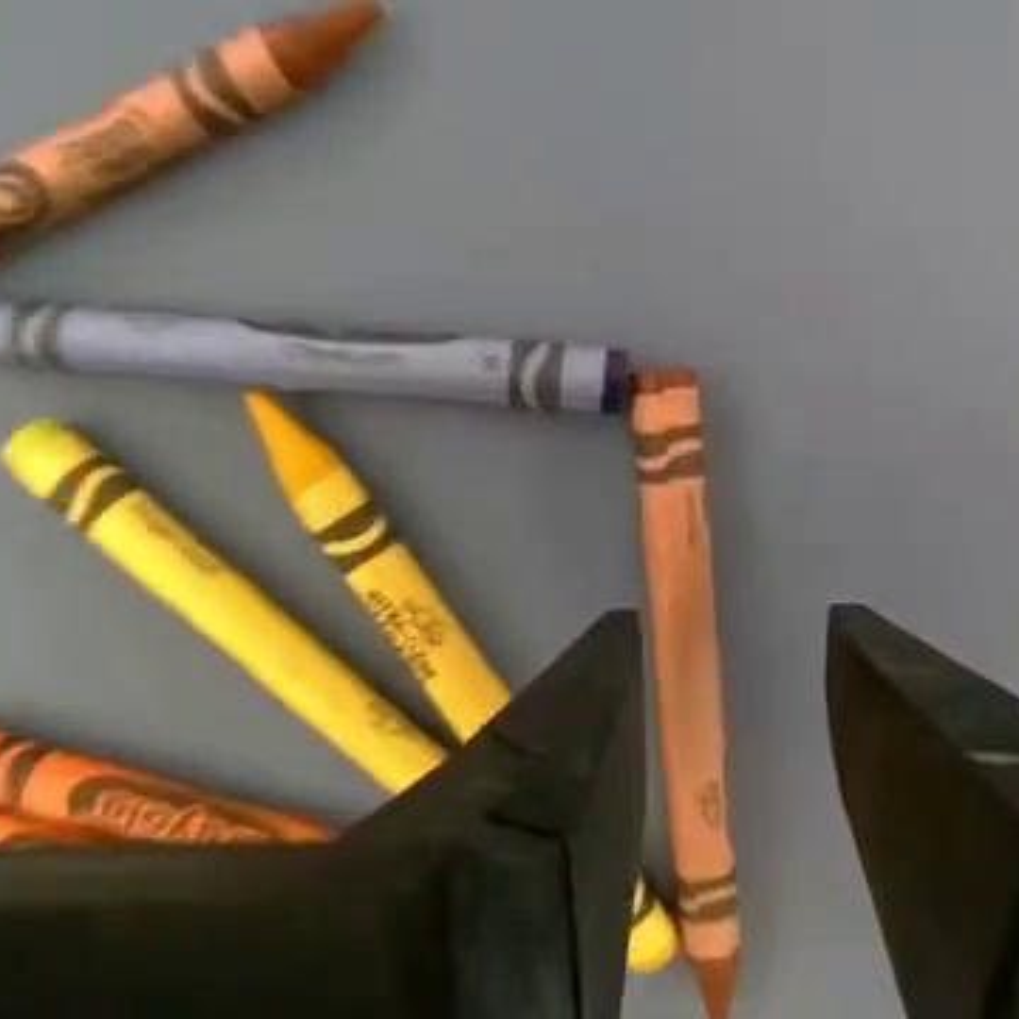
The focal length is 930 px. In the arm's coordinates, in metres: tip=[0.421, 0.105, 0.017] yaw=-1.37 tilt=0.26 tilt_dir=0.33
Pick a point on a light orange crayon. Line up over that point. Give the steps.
Light orange crayon: pixel (675, 595)
Where the gripper would land: (730, 657)
Offset right in the picture ≈ -0.008 m
Offset up in the picture ≈ 0.008 m
Picture right, in the arm's axes = (cos(yaw), sin(yaw)) = (cos(-1.37), sin(-1.37)) = (0.199, -0.980)
Picture up, in the arm's axes = (-sin(yaw), cos(yaw)) = (0.980, 0.199)
Move = offset right × picture right + offset up × picture up = -0.008 × (0.199, -0.980) + 0.008 × (0.980, 0.199) = (0.006, 0.009) m
New position = tip + move = (0.421, 0.105) + (0.006, 0.009) = (0.427, 0.114) m
Distance to move = √(0.006² + 0.009²) = 0.011 m
Lined up already (within 0.02 m)? 0.011 < 0.02, so yes
